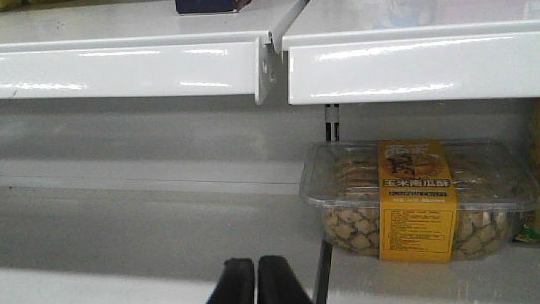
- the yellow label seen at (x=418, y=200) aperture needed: 7.4 centimeters
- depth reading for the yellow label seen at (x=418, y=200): 50.1 centimeters
